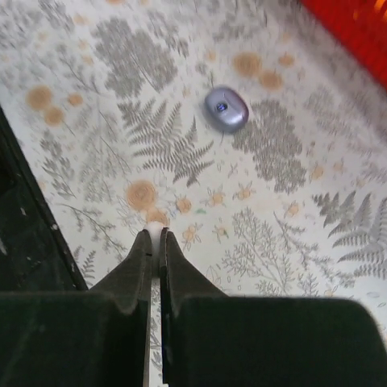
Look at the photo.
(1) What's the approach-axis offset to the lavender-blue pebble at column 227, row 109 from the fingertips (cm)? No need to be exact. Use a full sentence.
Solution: Ignoring sideways offset, the lavender-blue pebble at column 227, row 109 is ahead of the fingertips along the gripper's pointing direction by 26 cm.
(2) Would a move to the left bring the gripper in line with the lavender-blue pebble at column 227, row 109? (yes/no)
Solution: no
